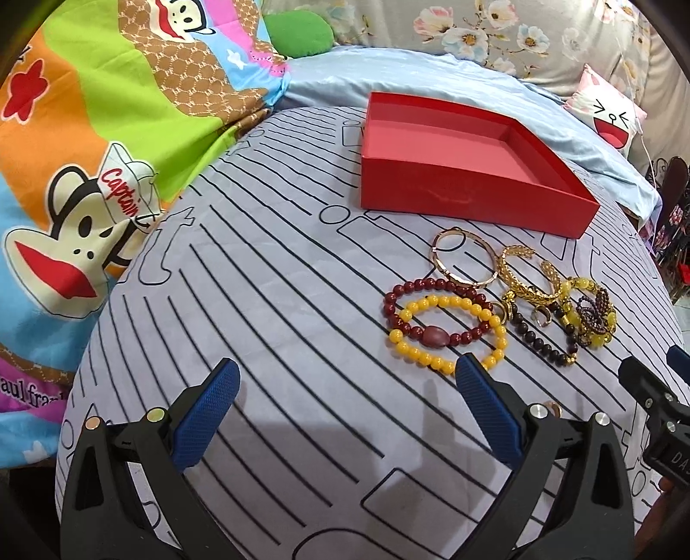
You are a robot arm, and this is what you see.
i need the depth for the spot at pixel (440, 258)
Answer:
Approximately 188 millimeters.
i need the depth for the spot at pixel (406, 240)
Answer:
Its depth is about 198 millimeters.
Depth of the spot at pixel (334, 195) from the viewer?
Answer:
Maybe 234 millimeters.
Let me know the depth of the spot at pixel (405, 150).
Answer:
The camera is 289 millimeters from the spot at pixel (405, 150).
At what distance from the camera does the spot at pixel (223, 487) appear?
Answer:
I'd estimate 97 millimeters.
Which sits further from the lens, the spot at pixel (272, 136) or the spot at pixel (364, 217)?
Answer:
That would be the spot at pixel (272, 136).
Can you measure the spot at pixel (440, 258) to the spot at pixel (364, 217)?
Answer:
About 70 millimeters.
